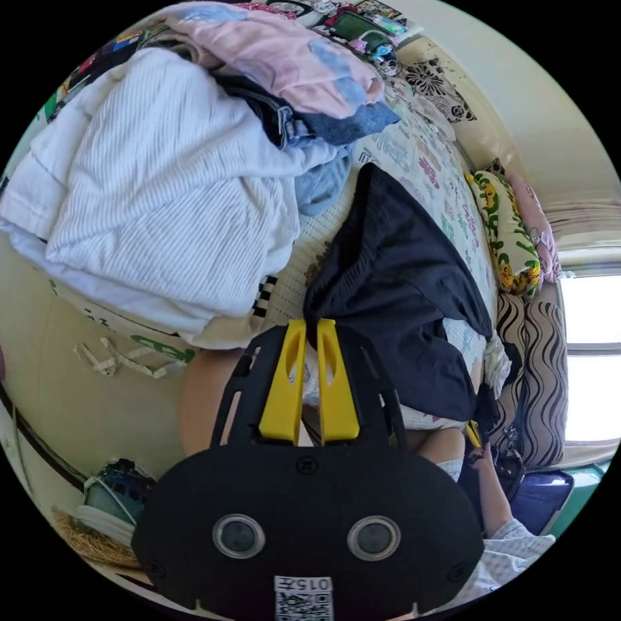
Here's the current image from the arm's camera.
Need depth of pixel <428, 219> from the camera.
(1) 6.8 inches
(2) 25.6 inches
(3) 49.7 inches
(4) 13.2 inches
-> 4
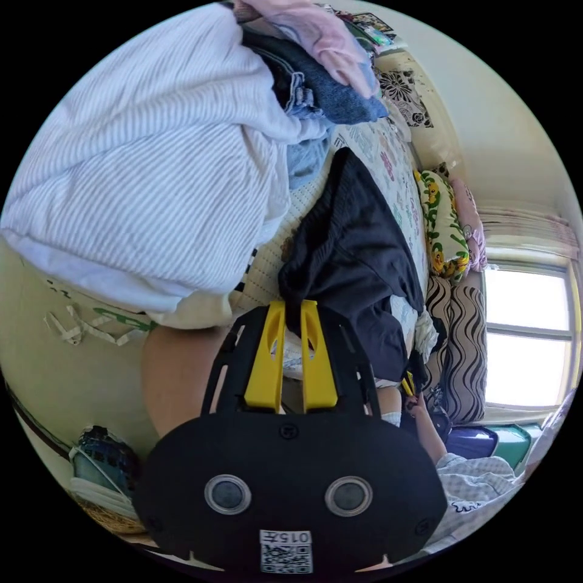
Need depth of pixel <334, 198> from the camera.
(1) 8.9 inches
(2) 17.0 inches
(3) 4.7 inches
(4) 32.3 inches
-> 1
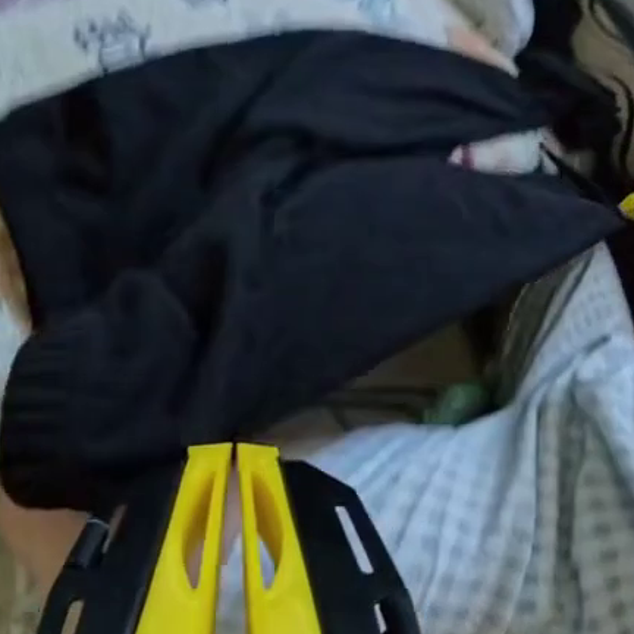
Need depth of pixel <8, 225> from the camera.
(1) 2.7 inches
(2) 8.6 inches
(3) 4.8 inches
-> 2
